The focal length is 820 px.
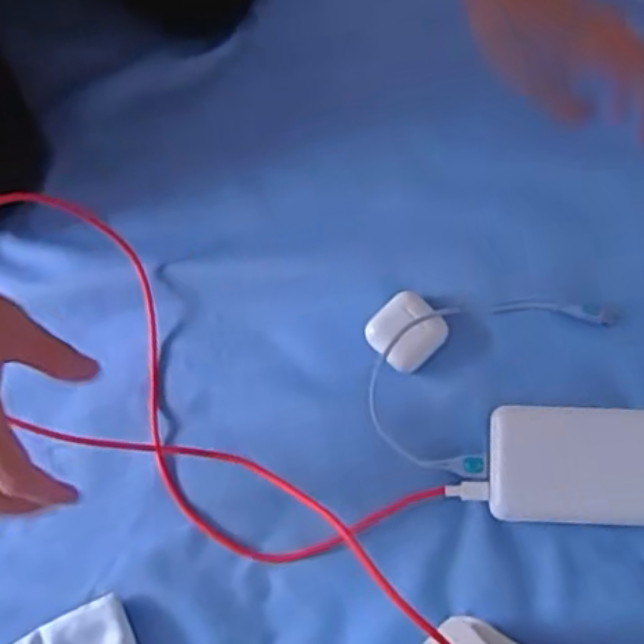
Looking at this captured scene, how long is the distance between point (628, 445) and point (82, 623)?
1.112ft

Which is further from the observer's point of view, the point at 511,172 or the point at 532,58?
the point at 511,172

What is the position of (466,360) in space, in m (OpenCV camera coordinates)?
(0.093, 0.025, 0.517)

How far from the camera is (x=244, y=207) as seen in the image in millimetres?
602

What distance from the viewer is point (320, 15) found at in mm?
663

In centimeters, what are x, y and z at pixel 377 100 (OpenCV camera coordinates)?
(4.3, -16.5, 61.5)

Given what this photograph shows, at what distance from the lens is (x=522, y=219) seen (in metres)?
0.533

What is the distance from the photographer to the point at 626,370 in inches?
19.82

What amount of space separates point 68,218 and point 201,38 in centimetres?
17.1

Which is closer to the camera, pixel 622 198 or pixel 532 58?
pixel 532 58

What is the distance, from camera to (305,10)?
668 mm

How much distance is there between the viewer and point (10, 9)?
586 mm

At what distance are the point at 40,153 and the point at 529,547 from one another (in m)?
0.431

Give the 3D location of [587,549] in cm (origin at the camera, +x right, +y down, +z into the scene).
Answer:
(16.1, 13.7, 47.9)

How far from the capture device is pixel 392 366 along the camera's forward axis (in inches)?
20.32

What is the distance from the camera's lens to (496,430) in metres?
0.497

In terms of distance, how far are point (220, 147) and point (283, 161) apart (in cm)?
5.1

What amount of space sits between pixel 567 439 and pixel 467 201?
17.1 cm

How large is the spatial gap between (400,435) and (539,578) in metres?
0.119

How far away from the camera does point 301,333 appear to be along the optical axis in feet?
1.796
